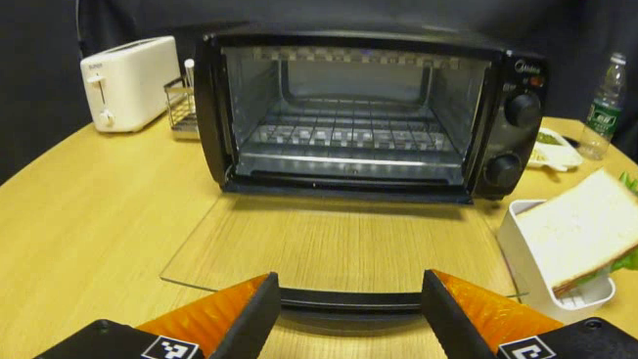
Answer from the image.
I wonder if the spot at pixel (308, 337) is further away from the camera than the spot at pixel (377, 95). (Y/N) N.
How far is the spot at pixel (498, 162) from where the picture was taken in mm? It's about 272 mm away.
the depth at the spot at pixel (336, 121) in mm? The depth is 426 mm.
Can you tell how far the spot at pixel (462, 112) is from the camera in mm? Roughly 303 mm from the viewpoint.
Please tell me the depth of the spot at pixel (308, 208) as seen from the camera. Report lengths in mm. 331 mm from the camera.
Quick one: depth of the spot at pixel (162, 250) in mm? Close to 273 mm.
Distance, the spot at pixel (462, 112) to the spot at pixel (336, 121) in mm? It comes to 180 mm.
